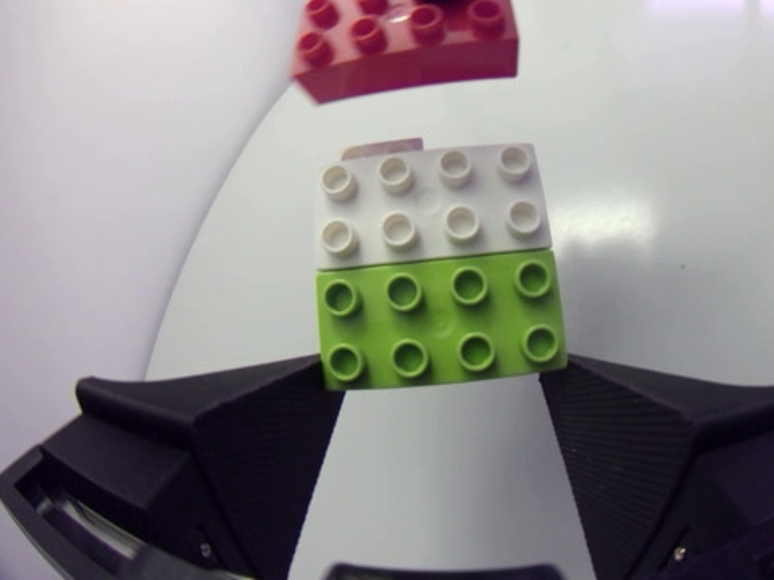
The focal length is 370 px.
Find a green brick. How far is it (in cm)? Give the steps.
Position in the image: (428, 323)
Edge pixels: (320, 333), (560, 309)
Apparent size = sqrt((560 - 320)^2 + (333 - 309)^2) = 241 px
Physical size ≈ 6.6 cm
Depth = focal length * physical size / apparent size = 370 * 6.6 / 241 = 10.1 cm
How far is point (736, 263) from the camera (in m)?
0.17
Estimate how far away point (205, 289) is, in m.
0.44
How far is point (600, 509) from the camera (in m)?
0.07
